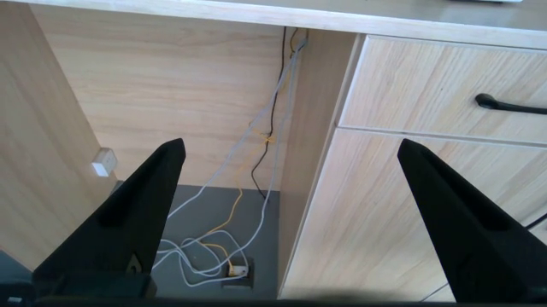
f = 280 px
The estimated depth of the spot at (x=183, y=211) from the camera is 1.186m.
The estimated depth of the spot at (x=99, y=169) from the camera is 1.144m.
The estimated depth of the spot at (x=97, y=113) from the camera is 1.023m.
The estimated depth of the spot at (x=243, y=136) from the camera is 1.065m.
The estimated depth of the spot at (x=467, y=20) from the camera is 0.295m.
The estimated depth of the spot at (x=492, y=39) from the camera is 0.301m.
